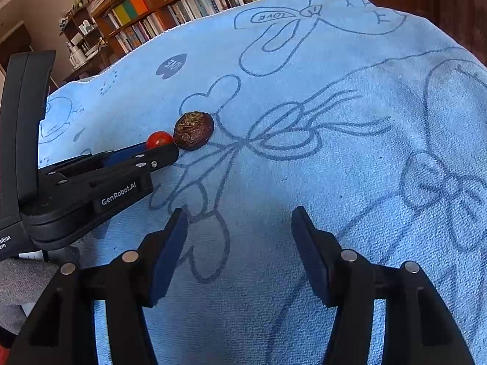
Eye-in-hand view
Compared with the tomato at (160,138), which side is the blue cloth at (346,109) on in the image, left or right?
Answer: right
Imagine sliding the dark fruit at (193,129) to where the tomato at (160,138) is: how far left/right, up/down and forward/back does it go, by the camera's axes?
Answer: left 3.3 cm, then down 0.6 cm, then forward 0.8 cm
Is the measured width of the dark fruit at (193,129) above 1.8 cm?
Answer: yes
